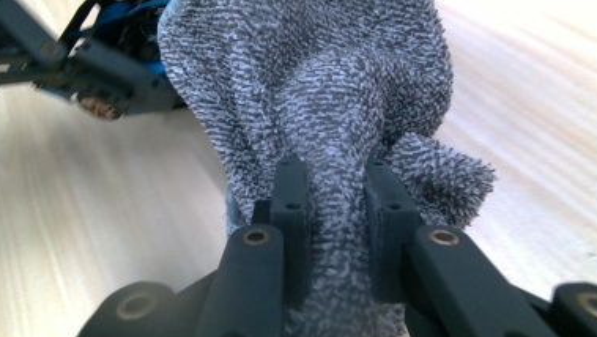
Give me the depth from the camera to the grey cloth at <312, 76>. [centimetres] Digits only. 9.8
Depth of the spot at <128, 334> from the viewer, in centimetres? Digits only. 5.0
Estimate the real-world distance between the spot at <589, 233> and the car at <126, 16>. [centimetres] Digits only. 22.8
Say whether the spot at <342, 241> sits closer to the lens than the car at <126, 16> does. Yep.
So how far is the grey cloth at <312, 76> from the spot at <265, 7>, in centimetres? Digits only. 2.4
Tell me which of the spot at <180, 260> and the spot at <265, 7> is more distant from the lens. spot at <180, 260>
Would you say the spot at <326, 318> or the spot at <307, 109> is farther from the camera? spot at <307, 109>
